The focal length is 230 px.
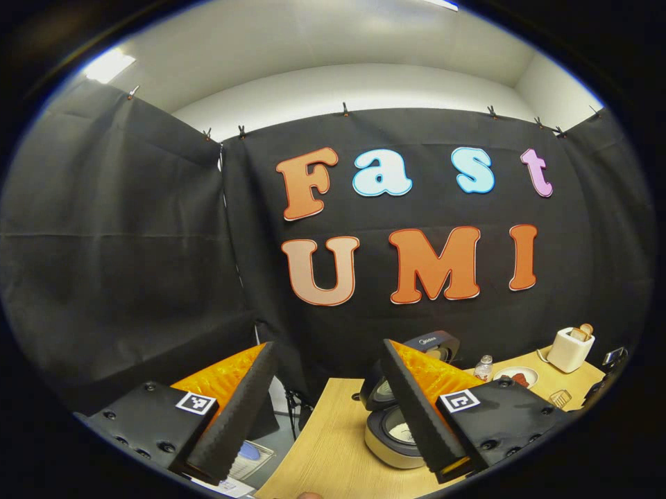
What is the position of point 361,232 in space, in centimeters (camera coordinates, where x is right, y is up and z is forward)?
(10.2, 6.9, 79.2)

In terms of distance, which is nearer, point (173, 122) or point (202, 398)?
point (202, 398)

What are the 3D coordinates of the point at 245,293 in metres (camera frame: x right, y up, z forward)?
(-0.380, -0.218, 0.890)

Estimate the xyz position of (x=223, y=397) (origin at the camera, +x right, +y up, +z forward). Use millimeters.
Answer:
(-49, -78, 71)

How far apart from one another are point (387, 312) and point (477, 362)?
0.516 metres

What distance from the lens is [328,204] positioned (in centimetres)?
82.2

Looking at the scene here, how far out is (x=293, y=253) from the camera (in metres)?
0.853

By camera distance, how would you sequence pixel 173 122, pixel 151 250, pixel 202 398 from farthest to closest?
pixel 173 122 > pixel 151 250 > pixel 202 398

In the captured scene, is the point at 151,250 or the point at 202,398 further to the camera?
the point at 151,250

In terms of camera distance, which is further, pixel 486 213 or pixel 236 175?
pixel 236 175

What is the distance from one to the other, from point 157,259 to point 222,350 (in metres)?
0.419

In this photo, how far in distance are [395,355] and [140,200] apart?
728mm

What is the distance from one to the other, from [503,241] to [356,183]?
64.0 cm

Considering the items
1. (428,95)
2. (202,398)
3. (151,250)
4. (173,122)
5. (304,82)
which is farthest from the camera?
(304,82)

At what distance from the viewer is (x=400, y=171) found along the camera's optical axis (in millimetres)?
771

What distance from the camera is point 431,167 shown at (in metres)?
0.744

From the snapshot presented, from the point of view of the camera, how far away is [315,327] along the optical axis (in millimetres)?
860

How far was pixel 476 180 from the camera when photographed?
2.307 feet

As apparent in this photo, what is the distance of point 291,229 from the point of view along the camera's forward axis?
855 mm

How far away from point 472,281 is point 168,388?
0.873 meters

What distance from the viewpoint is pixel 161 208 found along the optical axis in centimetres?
53.6

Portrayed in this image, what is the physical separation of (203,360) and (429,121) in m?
1.349

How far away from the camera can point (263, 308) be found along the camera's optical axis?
89.7 cm
